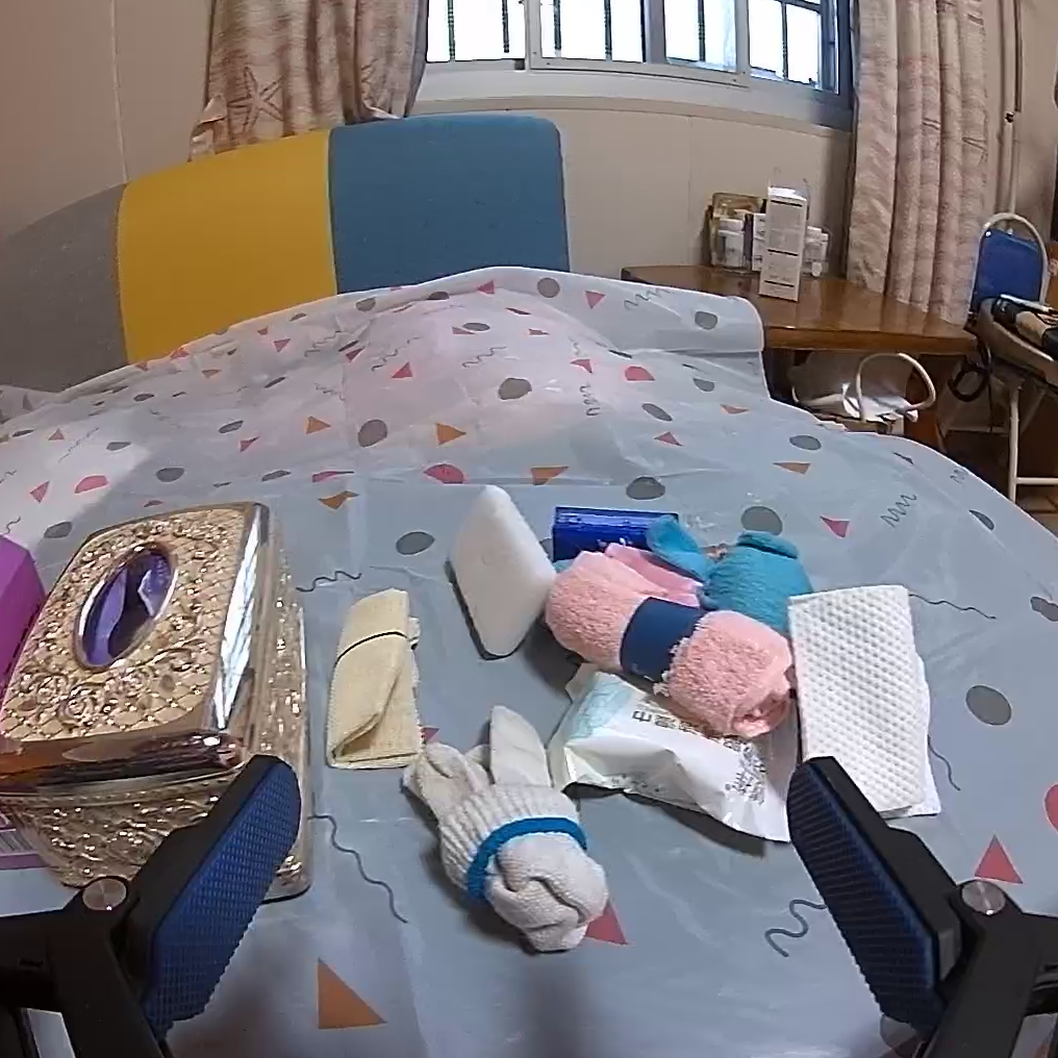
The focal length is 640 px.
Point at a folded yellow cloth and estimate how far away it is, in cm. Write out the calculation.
Location: (375, 681)
Endpoints: (331, 678), (418, 678)
Apparent size = 418 - 331 = 87 px
Physical size ≈ 4.5 cm
Depth = focal length · physical size / apparent size = 640 · 4.5 / 87 = 33.1 cm
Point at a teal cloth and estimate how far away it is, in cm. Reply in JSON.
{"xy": [750, 572], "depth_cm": 31.1}
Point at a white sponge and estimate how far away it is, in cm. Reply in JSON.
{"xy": [500, 567], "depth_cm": 36.5}
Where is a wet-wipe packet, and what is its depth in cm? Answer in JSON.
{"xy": [661, 754], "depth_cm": 25.5}
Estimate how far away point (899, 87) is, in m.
0.929
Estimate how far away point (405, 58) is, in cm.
85.9
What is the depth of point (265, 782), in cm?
9.9
